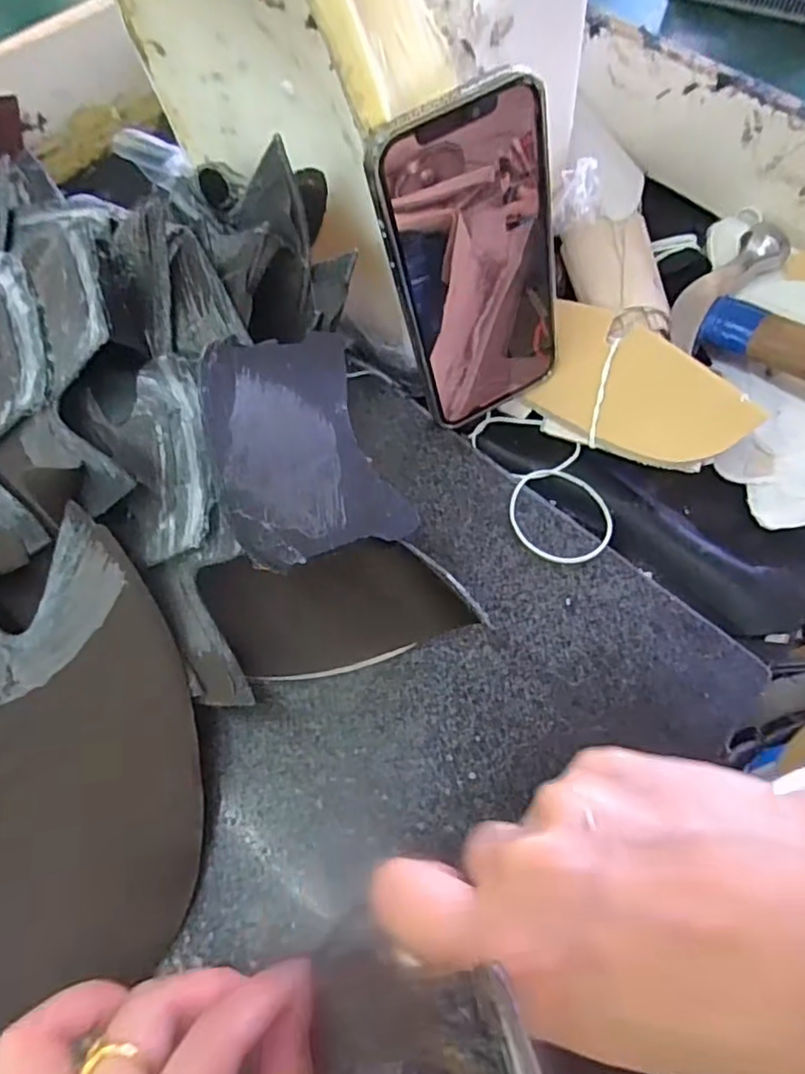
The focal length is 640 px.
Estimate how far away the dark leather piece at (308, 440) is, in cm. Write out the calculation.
Opposite edges: (227, 342), (281, 570)
Physical size across the view ≈ 8.7 cm
Size in pixels = √((281 - 227)² + (570 - 342)²) = 234 px
Distance from the camera = focal length × physical size / size in pixels = 640 × 8.7 / 234 = 23.8 cm
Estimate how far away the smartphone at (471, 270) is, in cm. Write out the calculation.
Opposite edges: (446, 94), (521, 392)
Physical size across the view ≈ 13.7 cm
Size in pixels = √((521 - 446)² + (392 - 94)²) = 307 px
Distance from the camera = focal length × physical size / size in pixels = 640 × 13.7 / 307 = 28.6 cm
